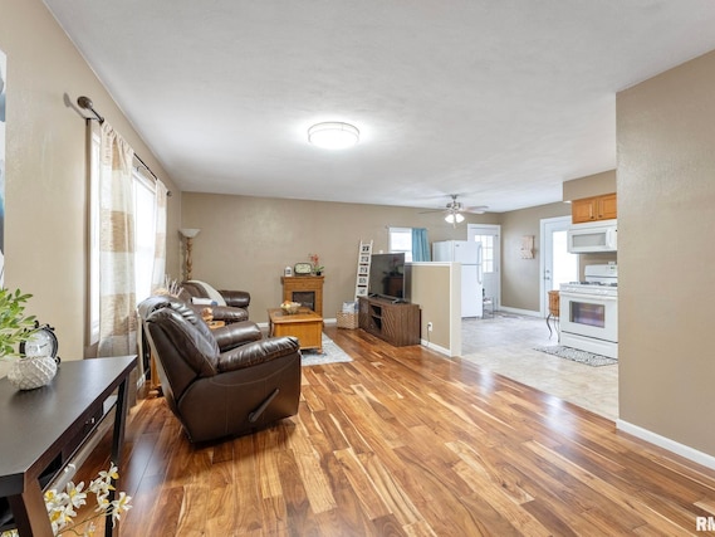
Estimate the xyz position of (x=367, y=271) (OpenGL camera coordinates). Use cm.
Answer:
(20, -4, -679)

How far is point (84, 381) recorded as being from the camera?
4.08 feet

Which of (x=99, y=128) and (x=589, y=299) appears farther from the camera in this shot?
(x=589, y=299)

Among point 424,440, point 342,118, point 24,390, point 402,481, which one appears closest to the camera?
point 24,390

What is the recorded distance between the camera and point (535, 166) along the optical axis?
4.43 m

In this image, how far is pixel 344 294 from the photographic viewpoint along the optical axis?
7.08m

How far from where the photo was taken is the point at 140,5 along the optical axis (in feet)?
5.46

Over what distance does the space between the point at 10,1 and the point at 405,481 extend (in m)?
2.92

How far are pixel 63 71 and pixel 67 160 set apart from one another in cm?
48

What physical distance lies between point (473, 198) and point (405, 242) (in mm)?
1773

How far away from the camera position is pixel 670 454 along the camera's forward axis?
215 cm

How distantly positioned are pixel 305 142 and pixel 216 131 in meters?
0.87

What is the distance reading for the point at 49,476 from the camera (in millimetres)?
973

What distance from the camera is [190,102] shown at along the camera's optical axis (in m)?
2.65

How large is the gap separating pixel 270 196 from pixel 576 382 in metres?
5.51

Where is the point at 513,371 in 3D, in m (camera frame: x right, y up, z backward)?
(1.73, -1.14, -3.77)

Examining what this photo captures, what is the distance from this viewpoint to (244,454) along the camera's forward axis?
6.99 feet

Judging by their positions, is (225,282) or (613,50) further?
(225,282)

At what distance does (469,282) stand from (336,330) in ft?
10.5

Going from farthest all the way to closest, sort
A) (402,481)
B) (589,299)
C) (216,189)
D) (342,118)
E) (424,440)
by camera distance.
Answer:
(216,189) → (589,299) → (342,118) → (424,440) → (402,481)

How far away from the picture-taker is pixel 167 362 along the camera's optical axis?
2.04m

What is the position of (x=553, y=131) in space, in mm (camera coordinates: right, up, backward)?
(1890, 1324, -3270)

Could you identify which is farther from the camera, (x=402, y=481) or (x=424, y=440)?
(x=424, y=440)
